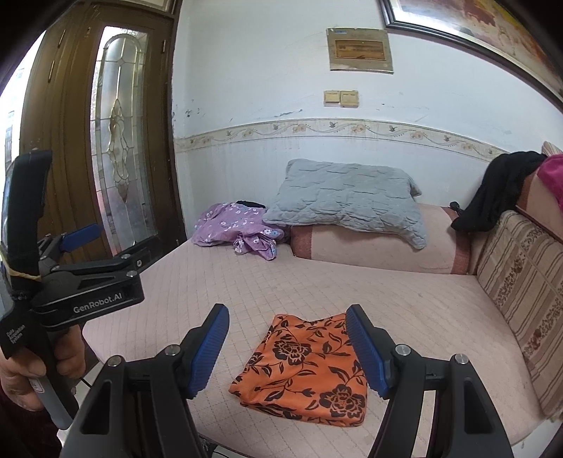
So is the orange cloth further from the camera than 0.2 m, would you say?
Yes
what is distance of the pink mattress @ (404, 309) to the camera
It's about 0.560 m away.
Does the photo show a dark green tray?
No
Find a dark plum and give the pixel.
This image doesn't seem to have a dark plum in it.
